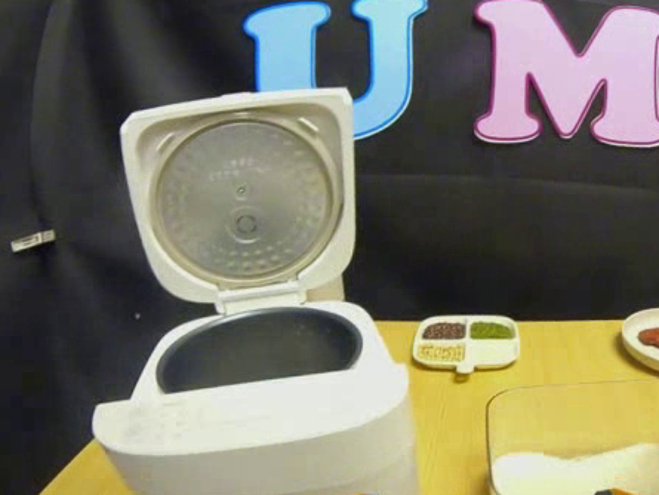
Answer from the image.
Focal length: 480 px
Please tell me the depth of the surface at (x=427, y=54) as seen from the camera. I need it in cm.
Its depth is about 74.1 cm.
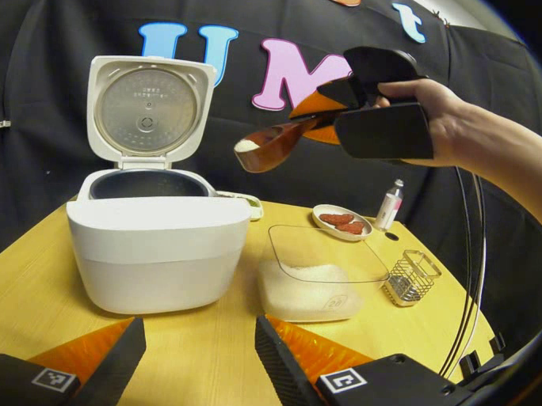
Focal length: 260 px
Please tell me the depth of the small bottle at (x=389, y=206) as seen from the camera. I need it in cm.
Its depth is about 79.8 cm.
